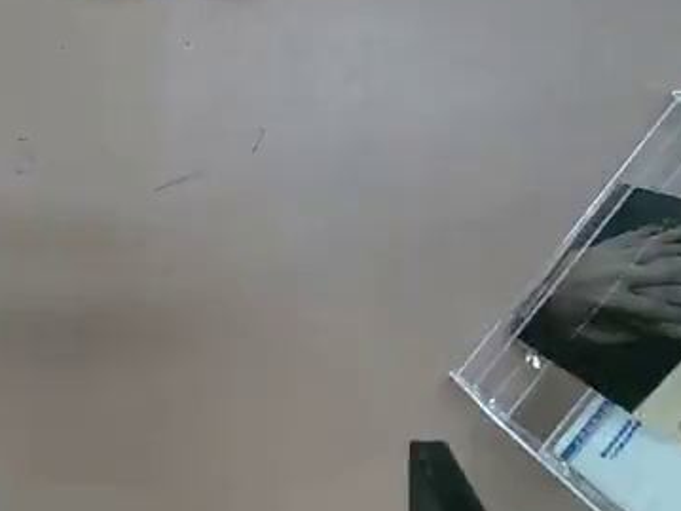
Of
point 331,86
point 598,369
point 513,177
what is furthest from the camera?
point 513,177

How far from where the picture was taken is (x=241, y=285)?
24.46 inches

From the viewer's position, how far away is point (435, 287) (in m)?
0.65

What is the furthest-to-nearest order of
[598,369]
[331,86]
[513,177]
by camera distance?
1. [513,177]
2. [331,86]
3. [598,369]

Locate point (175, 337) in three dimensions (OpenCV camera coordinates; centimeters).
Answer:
(-14.0, 6.9, 61.8)

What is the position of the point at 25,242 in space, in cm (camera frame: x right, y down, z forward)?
(-26.1, -1.0, 58.3)

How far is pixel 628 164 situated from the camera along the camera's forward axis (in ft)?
2.17

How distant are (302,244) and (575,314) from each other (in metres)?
0.22

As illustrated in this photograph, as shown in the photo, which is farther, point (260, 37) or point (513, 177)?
point (513, 177)

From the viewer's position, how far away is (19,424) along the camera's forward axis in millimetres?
607

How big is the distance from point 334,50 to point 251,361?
272 mm

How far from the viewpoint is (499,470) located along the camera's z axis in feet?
2.25

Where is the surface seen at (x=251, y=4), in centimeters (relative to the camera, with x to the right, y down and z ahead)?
(-7.3, -20.6, 58.5)

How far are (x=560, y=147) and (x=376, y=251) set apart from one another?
0.593ft

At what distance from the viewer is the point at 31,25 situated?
55.6 centimetres

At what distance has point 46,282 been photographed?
0.59 meters

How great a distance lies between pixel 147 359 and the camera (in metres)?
0.62

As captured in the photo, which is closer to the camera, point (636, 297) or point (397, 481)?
point (636, 297)

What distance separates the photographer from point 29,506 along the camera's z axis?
620 mm

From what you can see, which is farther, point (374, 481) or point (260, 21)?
point (374, 481)

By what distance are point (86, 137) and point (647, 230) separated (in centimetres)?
45.4

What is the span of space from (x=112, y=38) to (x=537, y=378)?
46.6 centimetres
